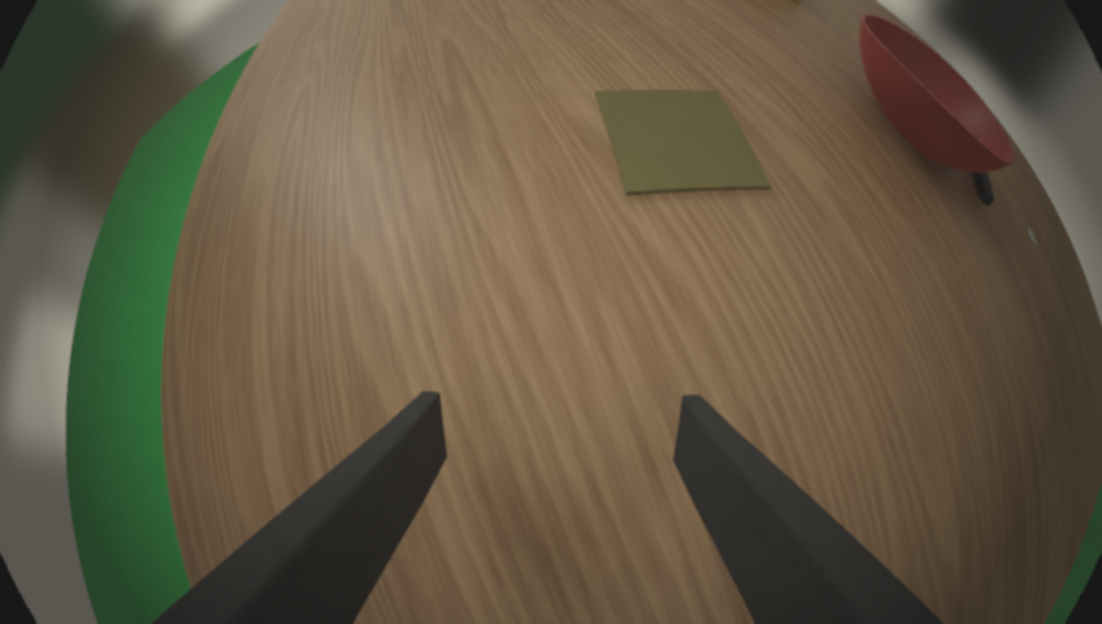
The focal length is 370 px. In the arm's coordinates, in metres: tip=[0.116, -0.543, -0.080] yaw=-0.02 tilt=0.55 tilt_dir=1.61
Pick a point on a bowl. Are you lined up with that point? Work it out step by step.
Bowl: at (911, 108)
Where the gripper would land: (562, 434)
Error right in the picture ≈ 0.220 m
Error up in the picture ≈ 0.166 m
Picture right, in the arm's axes = (cos(yaw), sin(yaw)) = (cos(-0.02), sin(-0.02)) = (1.000, -0.020)
Picture up, in the arm's axes = (-sin(yaw), cos(yaw)) = (0.020, 1.000)
Move = error right × picture right + error up × picture up = 0.220 × (1.000, -0.020) + 0.166 × (0.020, 1.000) = (0.223, 0.162) m
Target = tip + move = (0.116, -0.543) + (0.223, 0.162) = (0.339, -0.381) m
Length of the move = √(0.223² + 0.162²) = 0.276 m
Lined up (within 0.02 m)? 0.276 ≥ 0.02, so no
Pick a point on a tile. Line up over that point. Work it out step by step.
Tile: at (677, 142)
Where the gripper would land: (562, 434)
Error right in the picture ≈ 0.053 m
Error up in the picture ≈ 0.128 m
Picture right, in the arm's axes = (cos(yaw), sin(yaw)) = (cos(-0.02), sin(-0.02)) = (1.000, -0.020)
Picture up, in the arm's axes = (-sin(yaw), cos(yaw)) = (0.020, 1.000)
Move = error right × picture right + error up × picture up = 0.053 × (1.000, -0.020) + 0.128 × (0.020, 1.000) = (0.056, 0.127) m
Target = tip + move = (0.116, -0.543) + (0.056, 0.127) = (0.172, -0.416) m
Length of the move = √(0.056² + 0.127²) = 0.139 m
Already lined up (within 0.02 m)? 0.139 ≥ 0.02, so no
